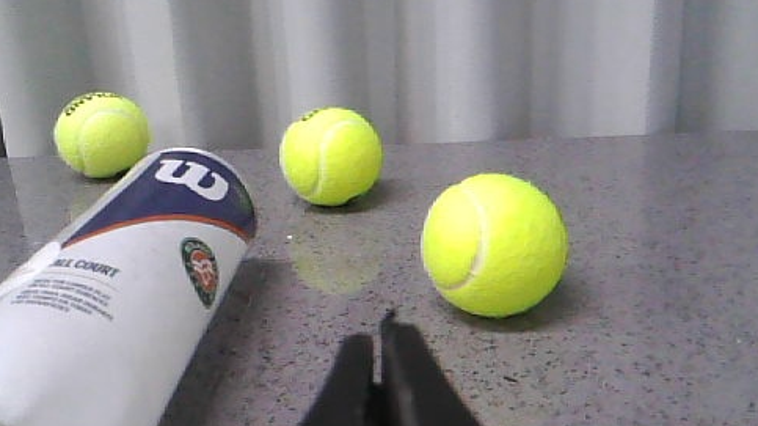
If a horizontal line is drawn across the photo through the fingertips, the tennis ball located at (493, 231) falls above it.
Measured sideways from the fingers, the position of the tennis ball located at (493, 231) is 0.05m right.
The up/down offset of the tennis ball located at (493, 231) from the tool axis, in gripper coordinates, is 0.07m down.
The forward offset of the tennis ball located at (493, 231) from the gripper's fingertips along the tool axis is 0.21m.
